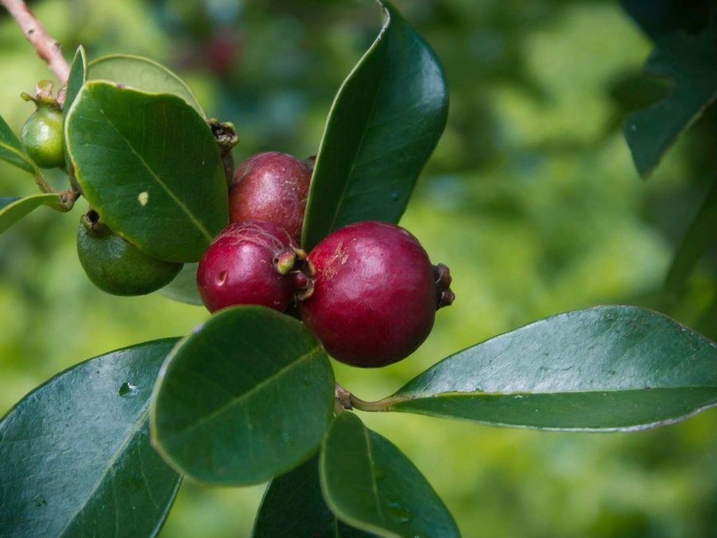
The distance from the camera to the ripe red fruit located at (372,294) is 9.6 inches.
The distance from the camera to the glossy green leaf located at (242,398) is 8.9 inches.
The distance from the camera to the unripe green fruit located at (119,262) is 10.3 inches.
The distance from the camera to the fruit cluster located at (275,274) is 9.7 inches.
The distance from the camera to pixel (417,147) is 11.4 inches.
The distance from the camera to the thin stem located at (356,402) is 10.4 inches.
